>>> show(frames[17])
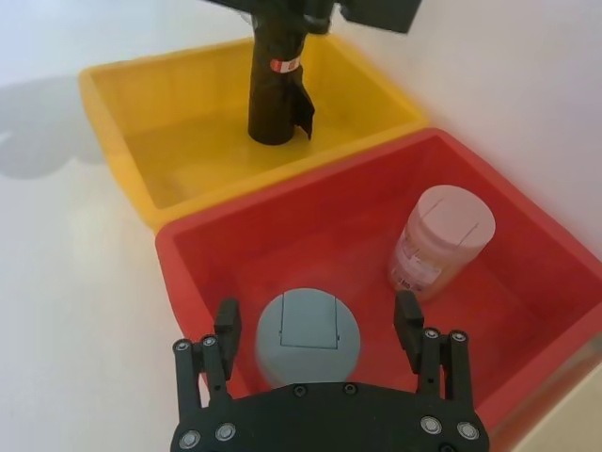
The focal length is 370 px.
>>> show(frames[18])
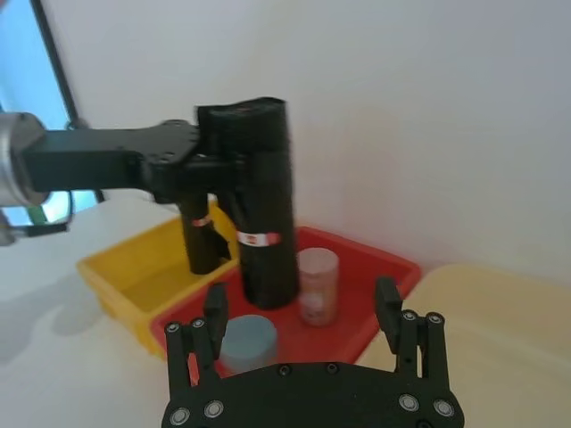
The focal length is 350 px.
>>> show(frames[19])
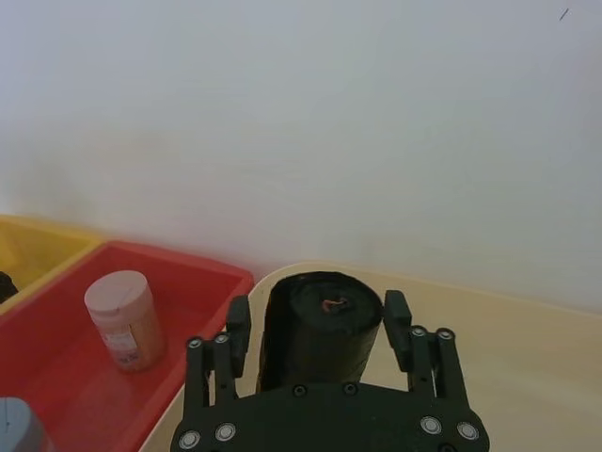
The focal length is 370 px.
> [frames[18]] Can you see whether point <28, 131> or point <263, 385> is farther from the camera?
Point <28, 131>.
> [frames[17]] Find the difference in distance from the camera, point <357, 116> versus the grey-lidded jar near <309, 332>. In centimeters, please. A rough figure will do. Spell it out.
Twenty centimetres.
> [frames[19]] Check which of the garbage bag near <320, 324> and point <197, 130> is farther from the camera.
Point <197, 130>.
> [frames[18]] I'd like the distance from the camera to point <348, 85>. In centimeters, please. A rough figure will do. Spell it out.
Forty centimetres.
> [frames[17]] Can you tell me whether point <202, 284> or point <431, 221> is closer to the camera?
Point <431, 221>.
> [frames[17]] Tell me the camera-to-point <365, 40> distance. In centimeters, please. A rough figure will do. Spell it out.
Thirty-seven centimetres.
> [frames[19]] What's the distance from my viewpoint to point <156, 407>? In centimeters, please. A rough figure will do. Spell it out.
Twenty-three centimetres.
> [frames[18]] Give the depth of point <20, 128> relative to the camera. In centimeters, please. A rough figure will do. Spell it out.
Twenty-one centimetres.
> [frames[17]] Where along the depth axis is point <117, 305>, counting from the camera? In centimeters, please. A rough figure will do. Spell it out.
Twenty-six centimetres.
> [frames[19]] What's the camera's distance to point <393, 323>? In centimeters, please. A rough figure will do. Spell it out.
Sixteen centimetres.
